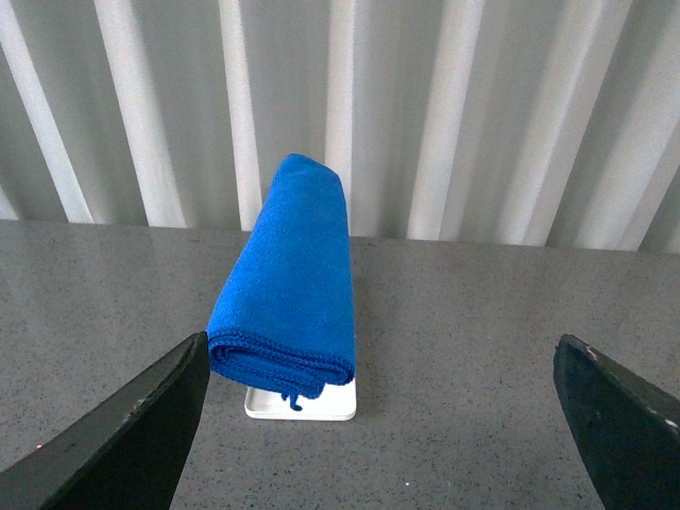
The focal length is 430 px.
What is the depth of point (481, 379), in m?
0.451
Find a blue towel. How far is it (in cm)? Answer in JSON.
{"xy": [282, 321], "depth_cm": 29.9}
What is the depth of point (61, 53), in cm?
58.7
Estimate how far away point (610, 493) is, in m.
0.083
